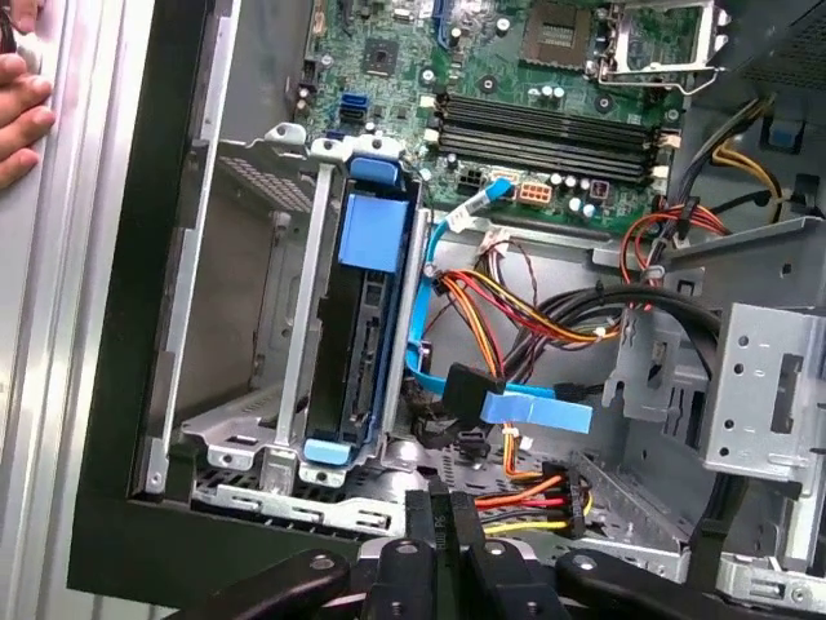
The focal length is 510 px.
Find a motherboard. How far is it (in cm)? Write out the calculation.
Position in the image: (488, 91)
Edges: (301, 84), (679, 125)
Size in pixels = sqrt((679 - 301)^2 + (125 - 84)^2) = 380 px
Actual size ≈ 24.3 cm
Distance = focal length * actual size / size in pixels = 510 * 24.3 / 380 = 32.6 cm
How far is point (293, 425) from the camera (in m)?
0.198
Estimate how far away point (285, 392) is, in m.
0.194
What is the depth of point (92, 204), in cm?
35.1
